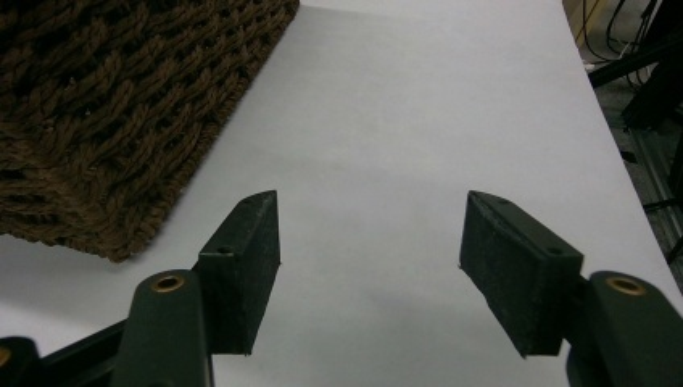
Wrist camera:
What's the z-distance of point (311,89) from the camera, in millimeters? 214 millimeters
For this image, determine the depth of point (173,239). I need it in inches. 5.7 inches
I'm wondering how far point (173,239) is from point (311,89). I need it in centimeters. 11.9 centimeters
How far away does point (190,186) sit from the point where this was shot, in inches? 6.5 inches
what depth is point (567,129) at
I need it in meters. 0.192 meters
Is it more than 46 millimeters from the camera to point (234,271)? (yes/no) Yes
